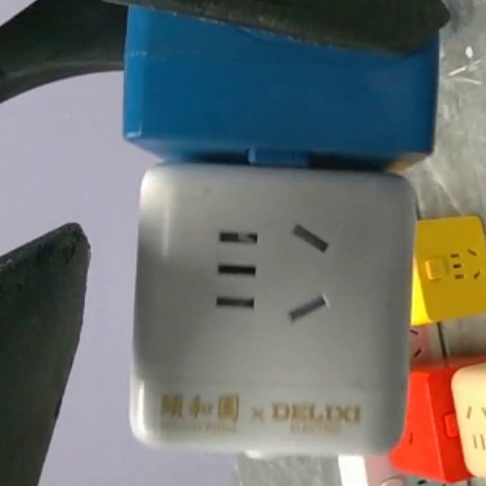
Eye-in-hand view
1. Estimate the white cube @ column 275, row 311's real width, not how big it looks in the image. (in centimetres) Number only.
5.4
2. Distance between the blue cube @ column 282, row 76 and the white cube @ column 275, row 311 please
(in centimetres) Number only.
4.6
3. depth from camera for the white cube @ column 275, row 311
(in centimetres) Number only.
13.3
